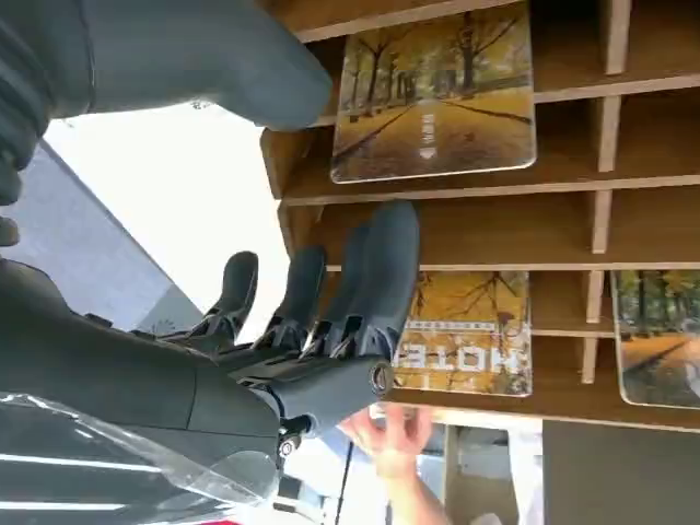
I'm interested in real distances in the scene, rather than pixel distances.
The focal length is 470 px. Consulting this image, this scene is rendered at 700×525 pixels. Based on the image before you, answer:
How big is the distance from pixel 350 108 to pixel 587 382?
0.120 m

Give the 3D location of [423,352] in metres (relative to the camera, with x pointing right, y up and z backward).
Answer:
(0.025, -0.030, -0.160)

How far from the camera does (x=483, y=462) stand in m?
2.818

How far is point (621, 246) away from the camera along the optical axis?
13.9 centimetres

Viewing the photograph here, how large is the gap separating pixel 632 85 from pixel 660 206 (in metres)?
0.048

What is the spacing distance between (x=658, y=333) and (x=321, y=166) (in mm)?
116

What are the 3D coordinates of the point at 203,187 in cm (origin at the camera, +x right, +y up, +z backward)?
(-9.9, 5.1, -31.8)

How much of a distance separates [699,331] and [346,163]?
0.115 metres

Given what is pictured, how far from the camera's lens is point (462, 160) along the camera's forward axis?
0.392 ft

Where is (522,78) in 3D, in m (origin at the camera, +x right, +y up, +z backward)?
(0.044, 0.047, -0.121)

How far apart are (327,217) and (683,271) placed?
117 mm

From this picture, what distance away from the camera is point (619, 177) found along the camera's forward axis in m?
0.125

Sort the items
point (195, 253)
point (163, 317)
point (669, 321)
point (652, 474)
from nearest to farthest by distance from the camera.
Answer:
point (669, 321) → point (652, 474) → point (195, 253) → point (163, 317)

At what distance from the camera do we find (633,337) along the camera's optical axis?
14.5 cm

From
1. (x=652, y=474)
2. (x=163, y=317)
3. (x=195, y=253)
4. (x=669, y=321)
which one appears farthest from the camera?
(x=163, y=317)

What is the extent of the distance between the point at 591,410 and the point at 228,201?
0.827ft

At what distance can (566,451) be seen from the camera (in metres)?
0.321

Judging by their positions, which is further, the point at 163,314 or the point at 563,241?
the point at 163,314

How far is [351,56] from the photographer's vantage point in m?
0.144

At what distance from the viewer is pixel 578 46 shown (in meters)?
0.126

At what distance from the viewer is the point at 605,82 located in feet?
0.375

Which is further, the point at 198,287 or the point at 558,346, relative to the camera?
the point at 198,287

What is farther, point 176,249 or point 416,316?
point 176,249
